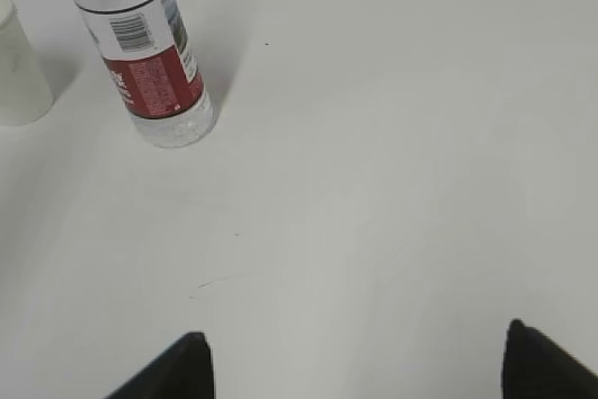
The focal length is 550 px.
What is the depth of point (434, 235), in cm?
39.2
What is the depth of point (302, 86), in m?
0.49
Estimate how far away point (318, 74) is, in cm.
49.7
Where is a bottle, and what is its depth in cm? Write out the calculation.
Pixel: (145, 69)
Opposite edges: (114, 81), (189, 46)
Span in pixels = √((189 - 114)² + (81 - 46)²) = 83 px
Physical span ≈ 5.7 cm
Distance = focal length × physical span / span in pixels = 550 × 5.7 / 83 = 37.8 cm
